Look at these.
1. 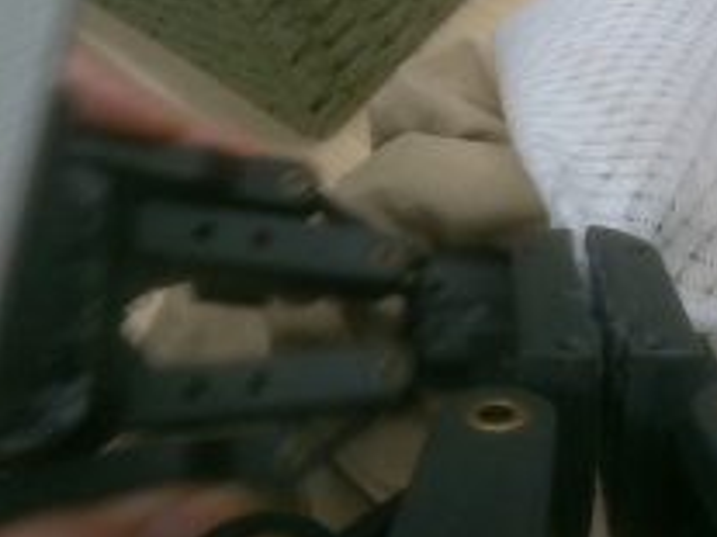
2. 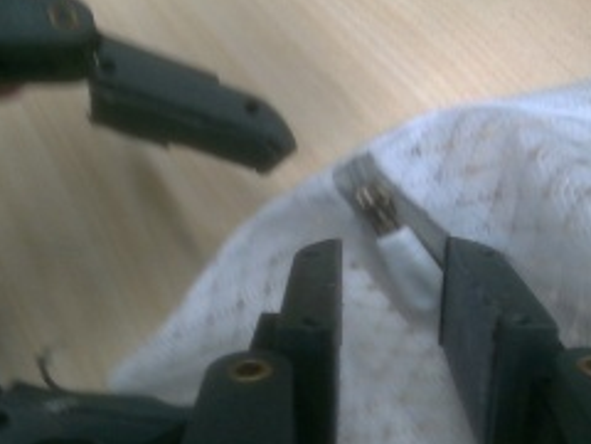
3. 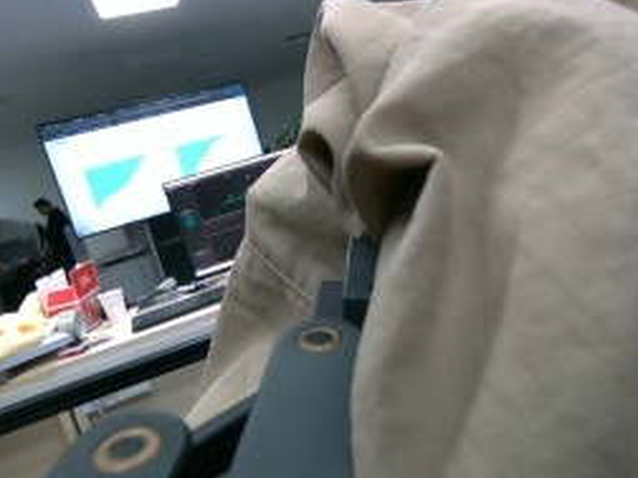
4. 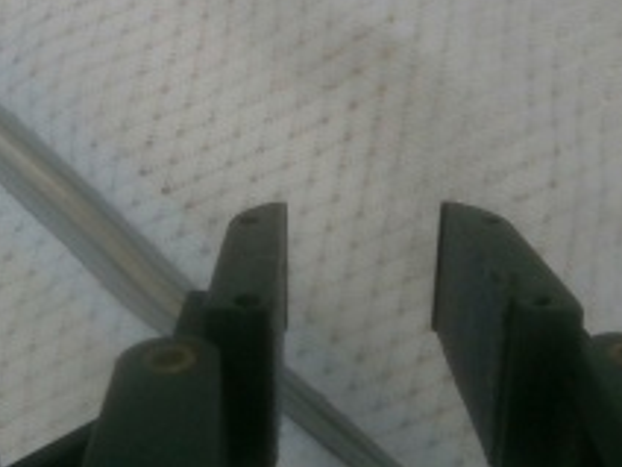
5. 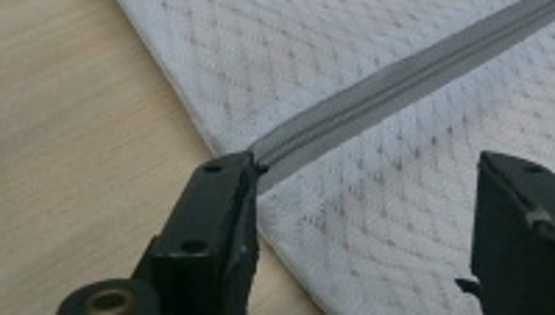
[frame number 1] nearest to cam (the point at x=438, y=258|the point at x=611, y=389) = point at x=611, y=389
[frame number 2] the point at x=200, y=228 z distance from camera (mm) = 147
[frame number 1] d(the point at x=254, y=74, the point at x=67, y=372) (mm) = 264
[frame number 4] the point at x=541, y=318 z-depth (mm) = 74
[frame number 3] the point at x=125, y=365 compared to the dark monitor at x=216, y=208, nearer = point at x=125, y=365
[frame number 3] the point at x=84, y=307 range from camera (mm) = 2502
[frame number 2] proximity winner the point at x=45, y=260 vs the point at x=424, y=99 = point at x=424, y=99
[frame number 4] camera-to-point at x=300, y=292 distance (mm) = 146
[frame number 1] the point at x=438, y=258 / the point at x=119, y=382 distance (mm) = 69
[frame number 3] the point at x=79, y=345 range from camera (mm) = 2163
